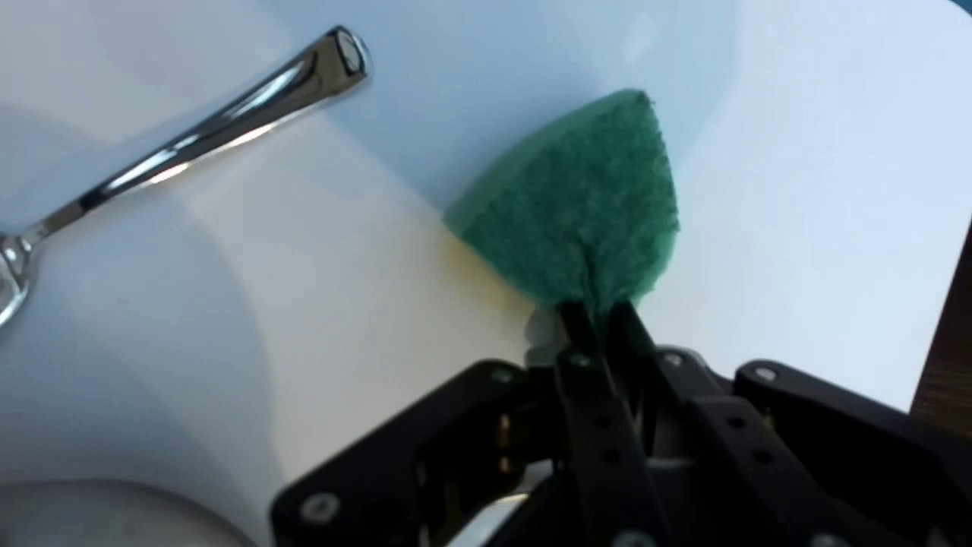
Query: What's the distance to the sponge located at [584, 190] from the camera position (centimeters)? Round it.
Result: 17 centimeters
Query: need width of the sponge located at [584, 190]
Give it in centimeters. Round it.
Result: 6 centimeters
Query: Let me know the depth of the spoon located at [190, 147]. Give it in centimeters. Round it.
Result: 16 centimeters
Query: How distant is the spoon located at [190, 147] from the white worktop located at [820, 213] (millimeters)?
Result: 203 millimeters
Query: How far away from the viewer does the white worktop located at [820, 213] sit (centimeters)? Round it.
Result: 19 centimeters
